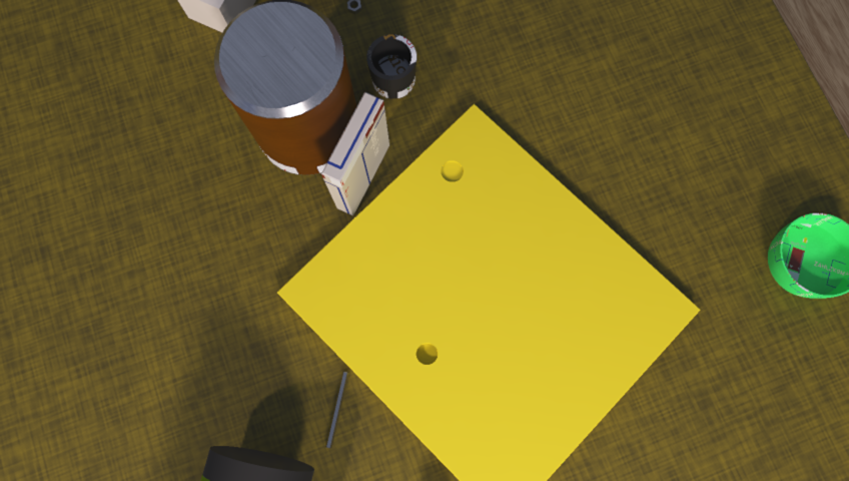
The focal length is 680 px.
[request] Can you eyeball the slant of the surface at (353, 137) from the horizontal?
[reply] 0°
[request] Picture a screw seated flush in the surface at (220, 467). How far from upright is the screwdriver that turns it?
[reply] 32°
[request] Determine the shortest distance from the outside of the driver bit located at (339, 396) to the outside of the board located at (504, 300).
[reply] 0.3 centimetres
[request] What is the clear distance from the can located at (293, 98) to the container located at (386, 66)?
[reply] 1.8 centimetres
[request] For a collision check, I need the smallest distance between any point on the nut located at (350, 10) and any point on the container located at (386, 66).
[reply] 4.4 centimetres
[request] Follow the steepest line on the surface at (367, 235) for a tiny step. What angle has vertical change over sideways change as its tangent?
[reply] 0°
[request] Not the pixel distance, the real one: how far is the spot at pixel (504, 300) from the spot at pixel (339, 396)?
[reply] 12.6 centimetres
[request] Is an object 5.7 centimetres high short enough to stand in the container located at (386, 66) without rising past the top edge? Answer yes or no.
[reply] no
